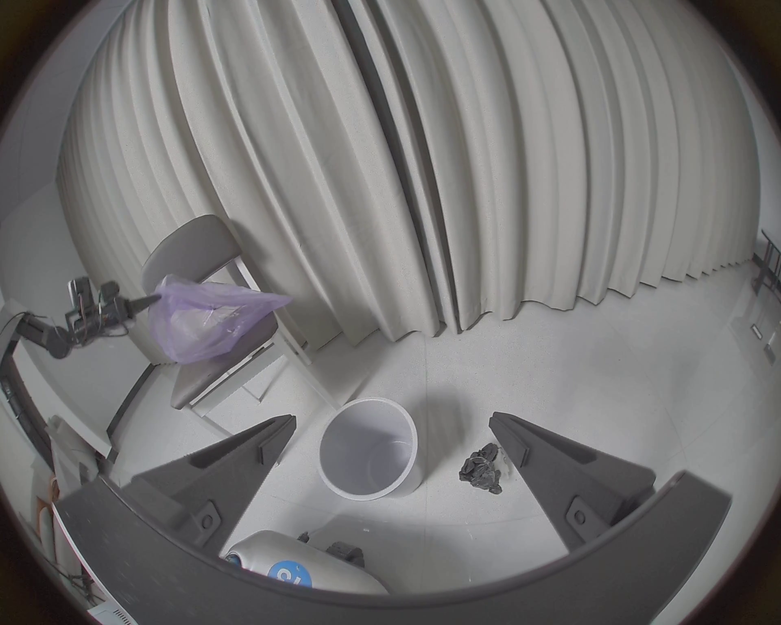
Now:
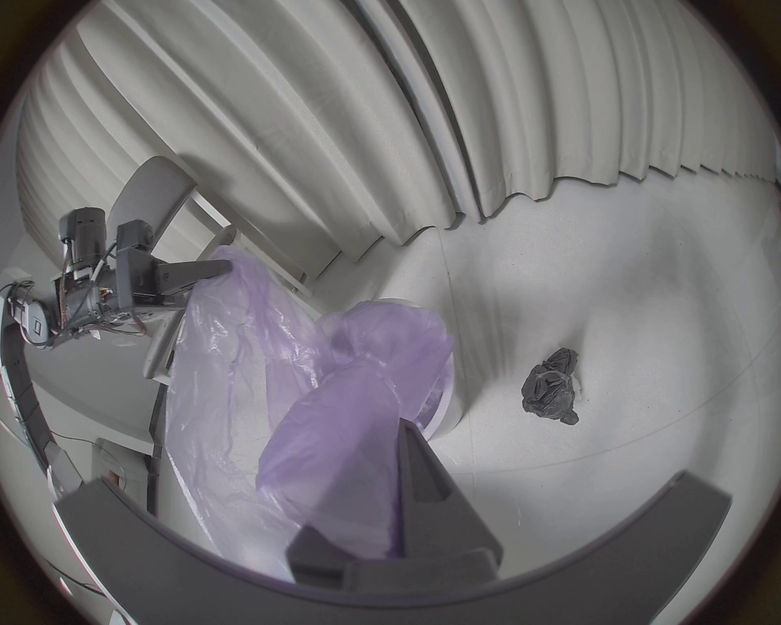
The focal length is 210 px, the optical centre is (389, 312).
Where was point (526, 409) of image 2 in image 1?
[460, 479]
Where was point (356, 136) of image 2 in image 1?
[376, 258]
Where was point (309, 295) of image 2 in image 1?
[308, 362]
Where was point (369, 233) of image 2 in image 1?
[369, 325]
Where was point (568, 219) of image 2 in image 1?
[525, 338]
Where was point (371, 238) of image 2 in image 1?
[370, 329]
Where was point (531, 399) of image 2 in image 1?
[462, 472]
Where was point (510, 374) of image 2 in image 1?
[460, 456]
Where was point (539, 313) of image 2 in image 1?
[488, 413]
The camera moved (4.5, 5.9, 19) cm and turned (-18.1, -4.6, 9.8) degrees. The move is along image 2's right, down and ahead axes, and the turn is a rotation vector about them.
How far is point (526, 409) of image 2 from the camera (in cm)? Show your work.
Match in image 1: (460, 479)
Lens distortion: too large to triangulate
Depth by eye ≈ 22.4 cm
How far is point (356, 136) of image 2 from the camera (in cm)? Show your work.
Match in image 1: (376, 258)
Lens distortion: too large to triangulate
Depth by eye ≈ 45.4 cm
